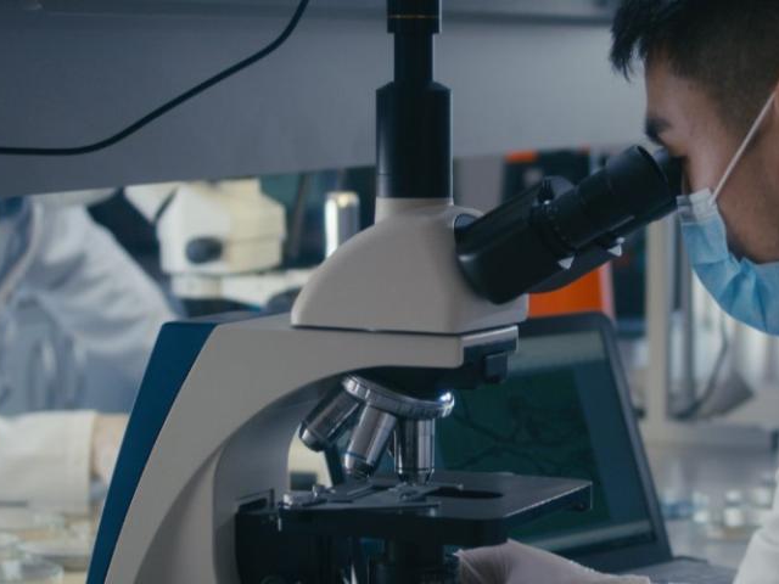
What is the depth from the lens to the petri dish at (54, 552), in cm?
178.8
